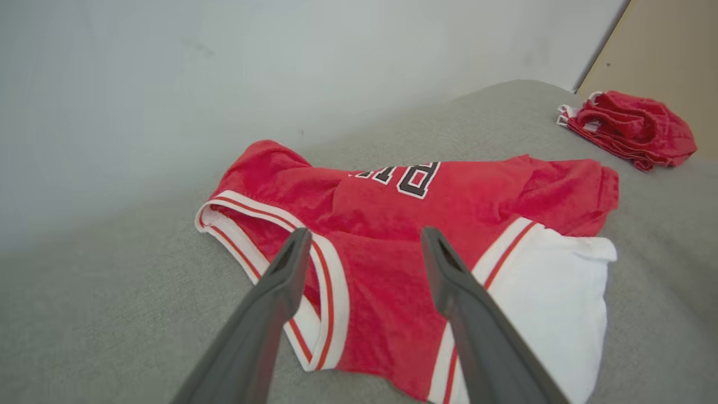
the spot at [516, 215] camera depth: 9 inches.
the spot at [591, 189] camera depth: 11 inches.
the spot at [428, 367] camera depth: 6 inches.
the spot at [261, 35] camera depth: 15 inches.
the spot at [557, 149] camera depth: 14 inches.
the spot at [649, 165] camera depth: 13 inches.
